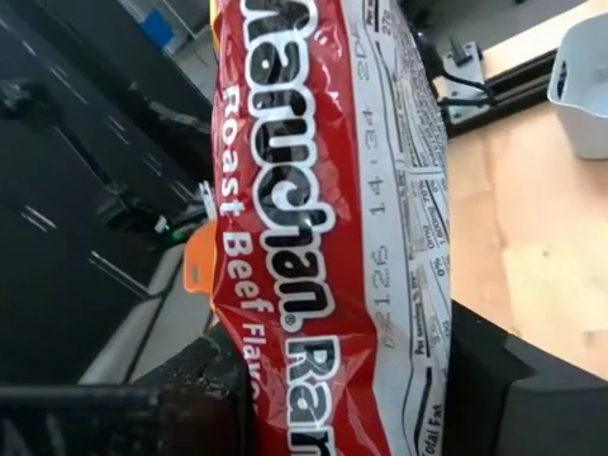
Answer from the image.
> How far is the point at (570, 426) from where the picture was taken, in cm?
Depth: 4.7 cm.
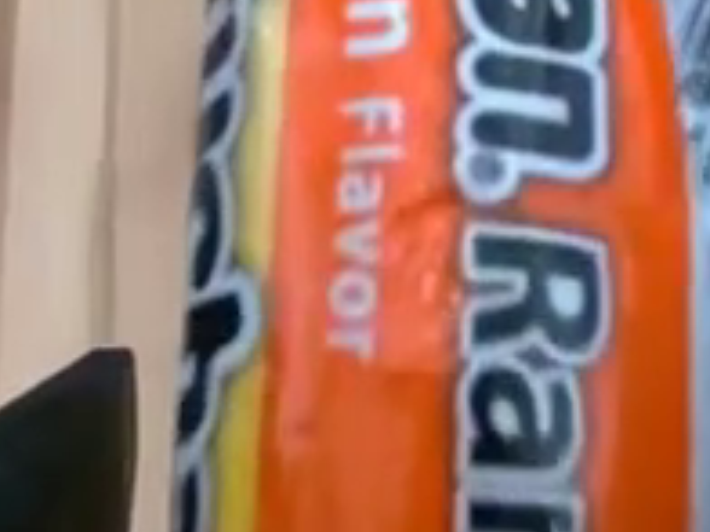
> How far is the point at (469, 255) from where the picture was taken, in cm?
Depth: 6.9 cm.
